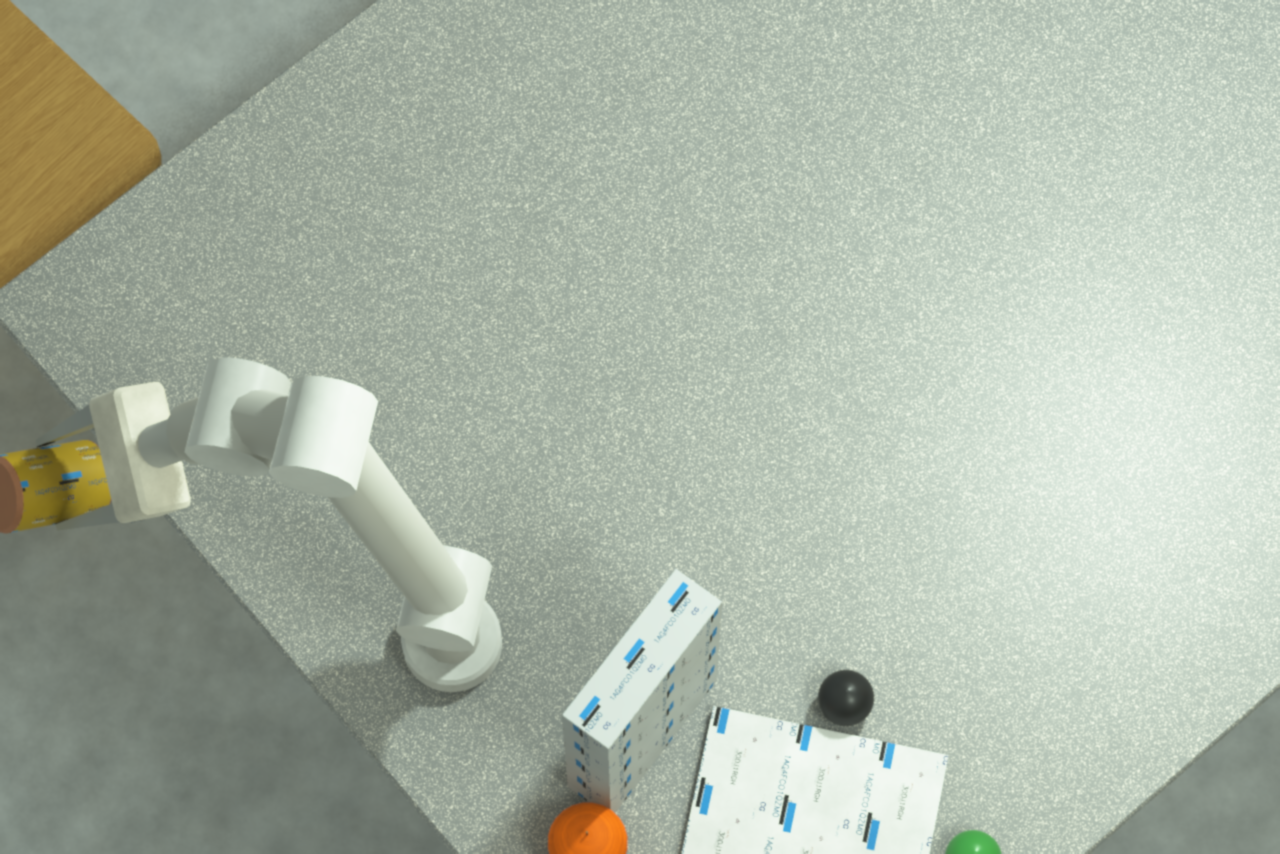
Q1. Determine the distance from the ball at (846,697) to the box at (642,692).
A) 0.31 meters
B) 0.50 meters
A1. A

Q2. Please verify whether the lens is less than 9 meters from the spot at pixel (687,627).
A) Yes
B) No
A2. A

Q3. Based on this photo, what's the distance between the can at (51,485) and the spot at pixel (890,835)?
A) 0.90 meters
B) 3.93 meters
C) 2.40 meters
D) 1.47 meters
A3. A

